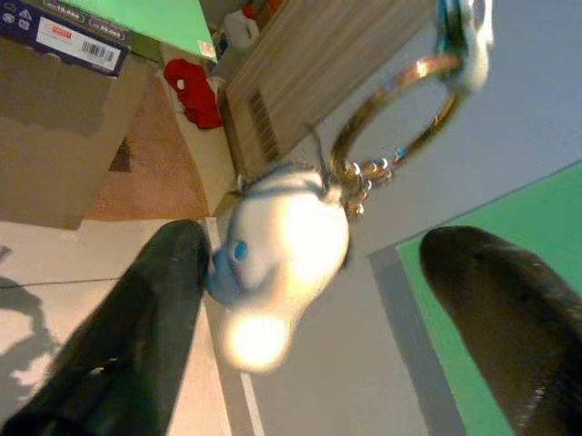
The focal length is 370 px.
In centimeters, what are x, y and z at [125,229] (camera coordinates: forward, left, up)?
(84.6, 37.5, -3.4)

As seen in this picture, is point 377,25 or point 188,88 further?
point 188,88

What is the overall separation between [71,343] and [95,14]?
440 mm

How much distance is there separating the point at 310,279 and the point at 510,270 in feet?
0.14

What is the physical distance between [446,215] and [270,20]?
79.0 cm

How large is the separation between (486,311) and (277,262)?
4.7 centimetres

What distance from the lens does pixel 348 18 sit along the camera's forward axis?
81.3cm

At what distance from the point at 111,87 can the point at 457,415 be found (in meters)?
0.61

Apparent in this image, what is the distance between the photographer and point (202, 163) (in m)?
1.04

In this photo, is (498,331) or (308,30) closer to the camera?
(498,331)

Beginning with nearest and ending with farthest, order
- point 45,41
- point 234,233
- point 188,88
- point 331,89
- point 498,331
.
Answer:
point 498,331
point 234,233
point 45,41
point 331,89
point 188,88

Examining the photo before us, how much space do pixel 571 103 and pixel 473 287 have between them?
435mm

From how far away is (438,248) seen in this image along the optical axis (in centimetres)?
9.3

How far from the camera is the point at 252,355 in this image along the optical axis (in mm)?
87

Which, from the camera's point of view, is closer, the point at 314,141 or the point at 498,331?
the point at 498,331

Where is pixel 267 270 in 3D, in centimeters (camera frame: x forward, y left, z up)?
(9.0, 0.5, -1.4)

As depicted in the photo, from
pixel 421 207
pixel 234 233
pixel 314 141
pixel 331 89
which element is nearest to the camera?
pixel 234 233

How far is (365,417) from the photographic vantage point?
561 millimetres

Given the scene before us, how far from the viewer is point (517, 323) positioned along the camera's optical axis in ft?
0.22

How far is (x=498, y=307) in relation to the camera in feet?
0.24

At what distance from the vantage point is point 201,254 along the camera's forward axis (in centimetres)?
9.3

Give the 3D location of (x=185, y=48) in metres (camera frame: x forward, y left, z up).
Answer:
(0.456, 0.129, 0.208)

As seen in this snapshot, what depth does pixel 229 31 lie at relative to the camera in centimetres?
112.0
